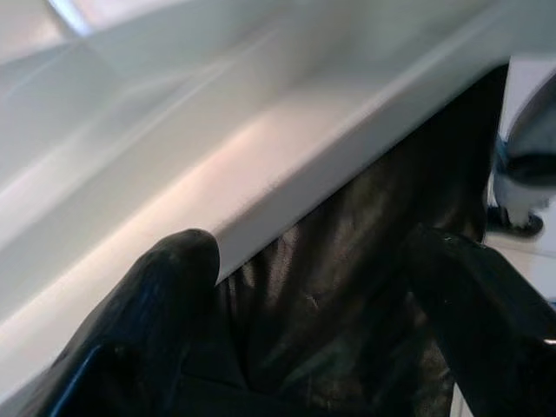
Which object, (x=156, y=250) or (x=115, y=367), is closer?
(x=115, y=367)

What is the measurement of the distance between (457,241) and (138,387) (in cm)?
7.1

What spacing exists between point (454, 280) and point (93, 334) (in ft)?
0.230

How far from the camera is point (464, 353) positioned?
72mm

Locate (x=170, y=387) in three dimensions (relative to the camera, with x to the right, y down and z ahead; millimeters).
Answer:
(-22, 36, 71)

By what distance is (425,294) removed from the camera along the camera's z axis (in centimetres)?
8.7

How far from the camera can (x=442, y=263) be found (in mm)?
80

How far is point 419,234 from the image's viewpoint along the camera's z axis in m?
0.092

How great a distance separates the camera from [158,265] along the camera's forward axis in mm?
74

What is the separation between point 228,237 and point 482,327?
0.080 meters

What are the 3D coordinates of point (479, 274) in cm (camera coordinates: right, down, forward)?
(3.9, 1.3, 6.9)

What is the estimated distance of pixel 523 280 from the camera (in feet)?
0.220

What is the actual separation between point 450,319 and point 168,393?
0.198 feet

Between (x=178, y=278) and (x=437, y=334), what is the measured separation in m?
0.060

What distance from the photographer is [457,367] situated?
0.074m

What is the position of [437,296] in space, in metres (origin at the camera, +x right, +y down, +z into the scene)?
(0.036, 0.020, 0.082)

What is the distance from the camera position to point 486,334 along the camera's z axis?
0.065 m

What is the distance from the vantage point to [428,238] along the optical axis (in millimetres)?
88
